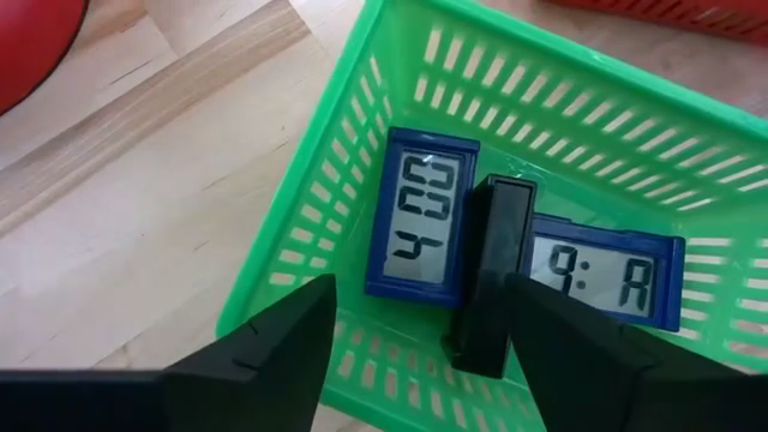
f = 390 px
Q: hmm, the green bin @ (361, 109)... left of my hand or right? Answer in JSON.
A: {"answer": "left"}
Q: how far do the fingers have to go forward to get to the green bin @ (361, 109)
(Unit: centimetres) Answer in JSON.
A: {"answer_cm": 2.7}
